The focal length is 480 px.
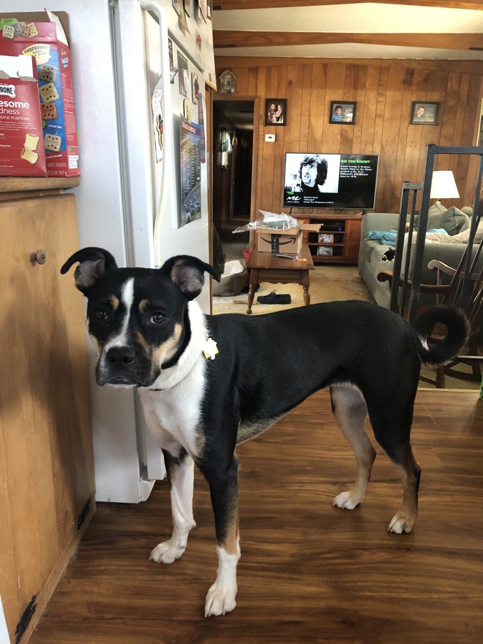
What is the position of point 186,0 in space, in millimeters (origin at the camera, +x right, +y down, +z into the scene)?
(-202, -1192, 1786)

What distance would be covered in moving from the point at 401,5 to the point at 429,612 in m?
5.84

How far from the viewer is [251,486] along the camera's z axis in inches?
72.4

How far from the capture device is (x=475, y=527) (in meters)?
1.64

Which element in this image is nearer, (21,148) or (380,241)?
(21,148)

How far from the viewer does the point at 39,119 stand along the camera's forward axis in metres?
1.20

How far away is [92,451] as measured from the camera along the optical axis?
165 centimetres

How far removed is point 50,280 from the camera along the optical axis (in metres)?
1.31

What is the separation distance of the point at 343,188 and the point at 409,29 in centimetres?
240

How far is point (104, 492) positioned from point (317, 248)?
6.53m

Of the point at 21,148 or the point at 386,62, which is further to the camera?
the point at 386,62

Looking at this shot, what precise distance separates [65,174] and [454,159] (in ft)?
25.9

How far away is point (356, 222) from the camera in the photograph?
7.64m

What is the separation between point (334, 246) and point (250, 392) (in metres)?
6.72

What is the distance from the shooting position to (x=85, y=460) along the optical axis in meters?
1.59

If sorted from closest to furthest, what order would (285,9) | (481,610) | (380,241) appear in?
(481,610)
(285,9)
(380,241)

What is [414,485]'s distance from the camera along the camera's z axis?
1.57 m

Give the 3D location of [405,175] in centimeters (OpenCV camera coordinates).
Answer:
(268, -240, 786)

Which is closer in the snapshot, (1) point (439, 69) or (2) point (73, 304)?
(2) point (73, 304)

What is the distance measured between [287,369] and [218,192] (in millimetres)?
10243

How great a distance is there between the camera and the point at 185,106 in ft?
6.06

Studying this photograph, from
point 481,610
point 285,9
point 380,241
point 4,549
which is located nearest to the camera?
point 4,549

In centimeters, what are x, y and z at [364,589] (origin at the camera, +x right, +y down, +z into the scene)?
(36, 77, 140)
